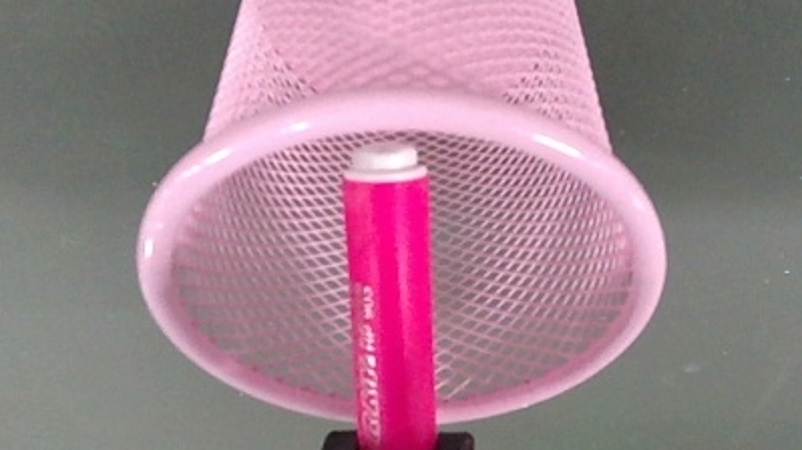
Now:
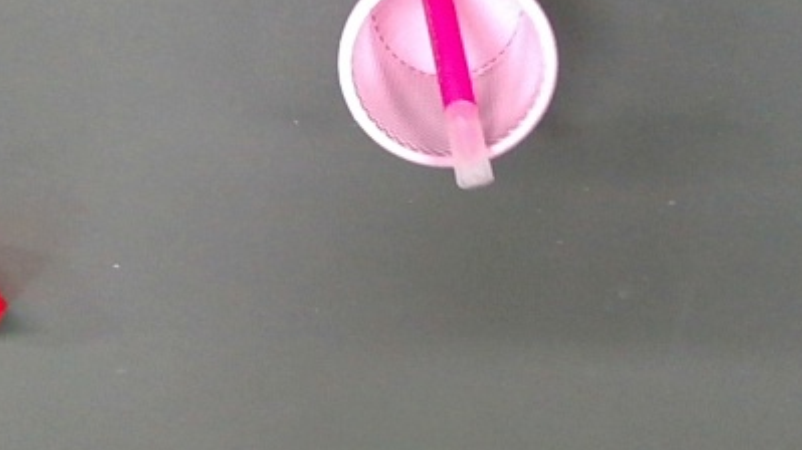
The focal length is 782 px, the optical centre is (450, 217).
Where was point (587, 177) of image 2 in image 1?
hidden
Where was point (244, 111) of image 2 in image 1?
[56, 171]
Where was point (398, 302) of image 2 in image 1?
hidden
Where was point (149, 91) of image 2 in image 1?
out of view
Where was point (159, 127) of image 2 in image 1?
out of view
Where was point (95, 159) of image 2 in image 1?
out of view
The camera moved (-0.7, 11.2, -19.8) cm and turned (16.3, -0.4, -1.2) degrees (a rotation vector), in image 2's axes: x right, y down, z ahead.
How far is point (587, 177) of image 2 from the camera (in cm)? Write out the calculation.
In image 1: hidden, so can't triangulate
Depth by eye ≈ 46.0 cm
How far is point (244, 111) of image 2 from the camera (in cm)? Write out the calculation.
In image 1: (56, 171)
Lens distortion: small
Corrected for the turn = (56, 171) rotated by (-16.3, 0.4, 1.2) degrees = (53, 388)
Shift in y = 388 − 111 = 277 px
Pixels from centre = 388 − 217 = 171 px
Depth = (focal length × move down − pixels from centre × move ahead) ÷ shift = (782 × 11.2 − 171 × (-19.8)) ÷ 277 = (8758.4 − (-3385.8)) ÷ 277 = 12144.2 ÷ 277 = 43.8 cm
